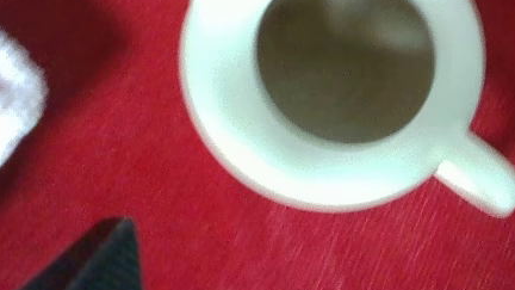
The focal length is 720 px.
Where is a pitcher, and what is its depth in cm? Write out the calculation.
Pixel: (225, 87)
Endpoints: (179, 63), (484, 63)
Apparent span = 484 − 179 = 305 px
Real span ≈ 8.1 cm
Distance from the camera = focal length × real span / apparent span = 720 × 8.1 / 305 = 19.1 cm
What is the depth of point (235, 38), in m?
0.181
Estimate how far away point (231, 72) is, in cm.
18.2
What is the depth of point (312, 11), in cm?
23.3
